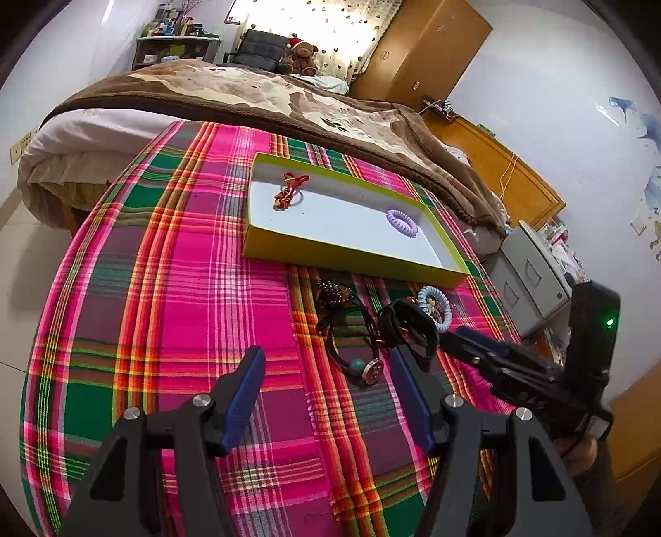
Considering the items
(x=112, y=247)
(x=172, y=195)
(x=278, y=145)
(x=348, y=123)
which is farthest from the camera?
(x=348, y=123)

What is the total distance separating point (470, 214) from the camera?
80.0 cm

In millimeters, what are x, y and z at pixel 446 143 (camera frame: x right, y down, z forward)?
(911, -1064, 1556)

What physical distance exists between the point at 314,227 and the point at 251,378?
0.652 ft

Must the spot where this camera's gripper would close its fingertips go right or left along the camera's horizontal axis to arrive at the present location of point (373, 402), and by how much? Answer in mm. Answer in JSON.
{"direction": "right", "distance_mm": 35}

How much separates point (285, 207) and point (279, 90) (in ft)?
3.745

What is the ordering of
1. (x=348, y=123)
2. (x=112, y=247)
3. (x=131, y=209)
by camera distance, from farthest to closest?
(x=348, y=123), (x=131, y=209), (x=112, y=247)

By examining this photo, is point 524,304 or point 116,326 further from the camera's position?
point 524,304

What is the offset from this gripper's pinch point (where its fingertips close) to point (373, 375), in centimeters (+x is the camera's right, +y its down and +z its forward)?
(3.5, 3.2, 4.7)

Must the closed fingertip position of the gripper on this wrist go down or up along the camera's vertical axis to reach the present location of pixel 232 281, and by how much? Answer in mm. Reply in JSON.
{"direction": "up", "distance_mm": 37}

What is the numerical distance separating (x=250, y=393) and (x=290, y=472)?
0.071 meters

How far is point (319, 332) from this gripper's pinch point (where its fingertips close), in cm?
6.2

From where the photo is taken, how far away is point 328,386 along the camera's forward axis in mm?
167

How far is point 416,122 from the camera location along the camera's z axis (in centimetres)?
147.7

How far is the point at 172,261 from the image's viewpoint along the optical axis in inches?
6.74

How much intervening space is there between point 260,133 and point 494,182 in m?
1.481

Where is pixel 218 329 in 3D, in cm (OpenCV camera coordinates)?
(-7.3, 3.0, 15.9)

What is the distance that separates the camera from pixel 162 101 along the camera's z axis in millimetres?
372

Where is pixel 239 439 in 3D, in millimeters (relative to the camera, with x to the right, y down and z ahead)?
(-30, 54, 73)

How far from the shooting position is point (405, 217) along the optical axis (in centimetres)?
37.4

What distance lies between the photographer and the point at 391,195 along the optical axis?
35.8 centimetres

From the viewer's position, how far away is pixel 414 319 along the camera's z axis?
0.744 feet

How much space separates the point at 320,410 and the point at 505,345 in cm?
18.7

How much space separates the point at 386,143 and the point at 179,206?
1103 millimetres

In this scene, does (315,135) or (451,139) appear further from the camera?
(451,139)

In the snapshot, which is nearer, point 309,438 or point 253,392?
point 253,392

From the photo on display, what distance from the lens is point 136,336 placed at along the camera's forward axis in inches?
5.02
